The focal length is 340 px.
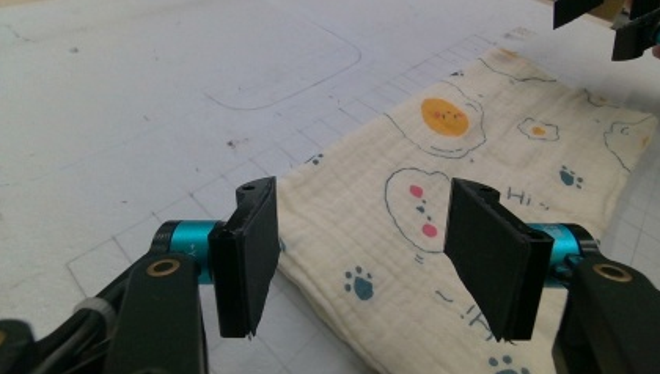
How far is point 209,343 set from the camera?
0.132 metres

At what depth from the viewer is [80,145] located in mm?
189

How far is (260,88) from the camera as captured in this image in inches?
9.71

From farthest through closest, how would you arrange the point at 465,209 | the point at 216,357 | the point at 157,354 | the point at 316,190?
the point at 316,190 → the point at 216,357 → the point at 465,209 → the point at 157,354

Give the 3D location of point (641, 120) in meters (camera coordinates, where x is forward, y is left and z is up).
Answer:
(0.262, -0.242, 0.052)

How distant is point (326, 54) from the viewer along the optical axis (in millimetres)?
292

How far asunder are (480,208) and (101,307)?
0.086 meters

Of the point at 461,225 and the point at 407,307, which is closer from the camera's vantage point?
the point at 461,225

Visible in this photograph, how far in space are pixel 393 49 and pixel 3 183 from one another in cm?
29.3

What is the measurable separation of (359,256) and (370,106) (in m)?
0.128

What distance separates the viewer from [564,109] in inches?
10.67

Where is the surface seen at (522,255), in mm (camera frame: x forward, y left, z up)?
(69, -39, -14)

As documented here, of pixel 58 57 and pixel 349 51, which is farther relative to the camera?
pixel 349 51

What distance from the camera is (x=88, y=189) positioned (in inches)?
6.73

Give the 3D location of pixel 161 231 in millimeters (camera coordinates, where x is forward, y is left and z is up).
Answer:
(80, 40, -11)

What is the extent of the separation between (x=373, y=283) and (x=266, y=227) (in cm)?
8.5

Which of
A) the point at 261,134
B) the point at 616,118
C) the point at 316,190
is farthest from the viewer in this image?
the point at 616,118

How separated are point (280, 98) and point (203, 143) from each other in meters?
0.068

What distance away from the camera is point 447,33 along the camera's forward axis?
35.3cm

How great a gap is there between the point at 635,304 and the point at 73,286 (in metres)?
0.178

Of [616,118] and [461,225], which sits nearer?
[461,225]

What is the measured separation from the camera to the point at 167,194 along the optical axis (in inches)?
6.91

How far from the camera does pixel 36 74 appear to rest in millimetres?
225
